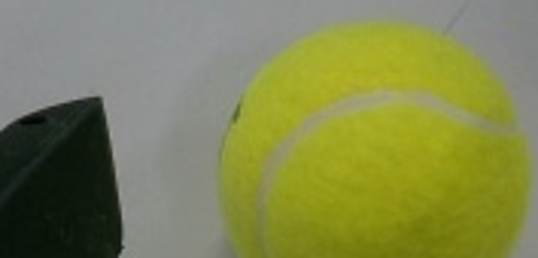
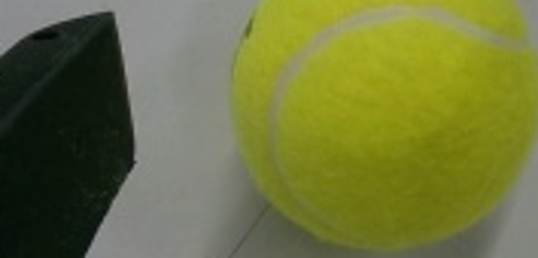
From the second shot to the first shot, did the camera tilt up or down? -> Up
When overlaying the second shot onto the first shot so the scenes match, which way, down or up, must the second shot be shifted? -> Down
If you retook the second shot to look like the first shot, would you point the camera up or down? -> Up
